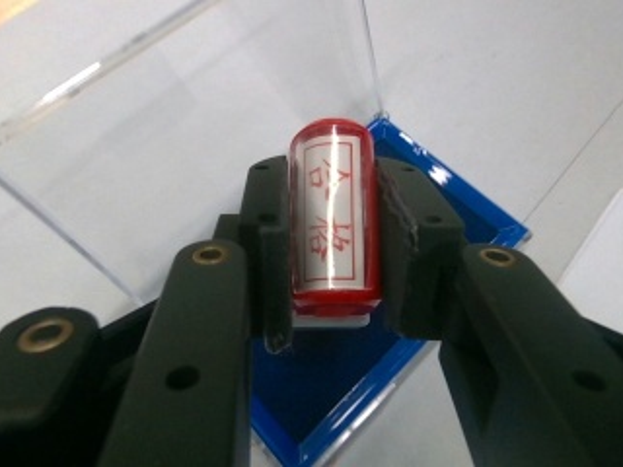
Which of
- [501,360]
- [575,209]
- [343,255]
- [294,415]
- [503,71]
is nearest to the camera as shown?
[501,360]

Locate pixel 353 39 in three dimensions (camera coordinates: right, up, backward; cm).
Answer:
(1.9, 8.8, -19.3)

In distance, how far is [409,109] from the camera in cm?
22.0

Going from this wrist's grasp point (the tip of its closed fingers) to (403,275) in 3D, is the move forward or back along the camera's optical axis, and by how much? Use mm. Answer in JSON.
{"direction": "back", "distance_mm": 20}

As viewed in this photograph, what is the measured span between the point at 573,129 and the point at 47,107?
0.749ft

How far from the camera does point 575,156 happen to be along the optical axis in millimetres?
208

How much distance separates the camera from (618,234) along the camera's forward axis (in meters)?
0.19

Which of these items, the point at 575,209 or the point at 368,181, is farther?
the point at 575,209

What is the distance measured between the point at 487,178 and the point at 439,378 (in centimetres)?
9.7

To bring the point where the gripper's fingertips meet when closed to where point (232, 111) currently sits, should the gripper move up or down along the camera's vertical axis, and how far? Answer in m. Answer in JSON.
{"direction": "up", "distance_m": 0.048}

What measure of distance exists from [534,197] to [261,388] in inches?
5.90

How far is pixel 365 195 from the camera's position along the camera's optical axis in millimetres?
104

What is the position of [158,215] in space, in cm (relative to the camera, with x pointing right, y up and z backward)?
(-7.1, 0.9, -19.5)

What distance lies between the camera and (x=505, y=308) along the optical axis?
0.07m

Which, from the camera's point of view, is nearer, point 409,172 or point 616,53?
point 409,172

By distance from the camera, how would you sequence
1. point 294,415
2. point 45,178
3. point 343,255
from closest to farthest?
point 343,255
point 45,178
point 294,415

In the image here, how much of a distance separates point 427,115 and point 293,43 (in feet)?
0.27

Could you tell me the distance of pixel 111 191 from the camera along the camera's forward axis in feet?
0.52

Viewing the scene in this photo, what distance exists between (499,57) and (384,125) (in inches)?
3.63

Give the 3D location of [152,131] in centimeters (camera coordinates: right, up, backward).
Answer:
(-5.8, 3.7, -15.3)

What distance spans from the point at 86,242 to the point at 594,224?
0.725ft

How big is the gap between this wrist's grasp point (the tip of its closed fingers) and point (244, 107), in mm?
97

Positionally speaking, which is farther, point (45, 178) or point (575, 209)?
point (575, 209)

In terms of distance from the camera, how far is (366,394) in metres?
0.15

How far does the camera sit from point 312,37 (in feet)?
0.58

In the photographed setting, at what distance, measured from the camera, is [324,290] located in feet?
0.32

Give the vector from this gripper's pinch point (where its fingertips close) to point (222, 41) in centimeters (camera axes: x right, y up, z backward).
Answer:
(-3.2, 6.1, -3.5)
